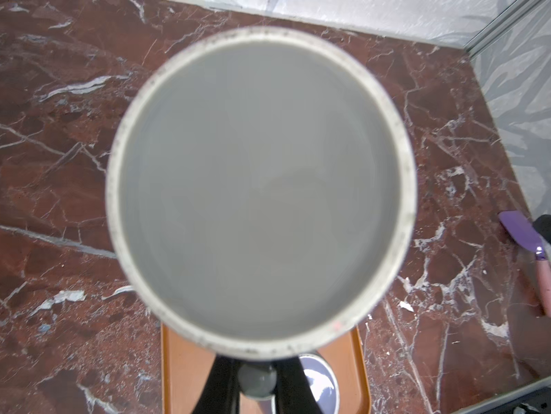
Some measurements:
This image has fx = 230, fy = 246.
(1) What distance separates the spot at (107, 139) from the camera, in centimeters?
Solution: The range from the camera to the spot at (107, 139) is 32.0 centimeters.
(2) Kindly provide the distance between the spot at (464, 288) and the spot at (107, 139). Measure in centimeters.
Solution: The Euclidean distance from the spot at (464, 288) to the spot at (107, 139) measures 64.7 centimeters.
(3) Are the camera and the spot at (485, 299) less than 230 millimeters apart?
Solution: No
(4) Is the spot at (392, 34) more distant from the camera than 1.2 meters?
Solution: No
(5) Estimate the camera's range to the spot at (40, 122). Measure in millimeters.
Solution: The spot at (40, 122) has a depth from the camera of 297 millimeters.
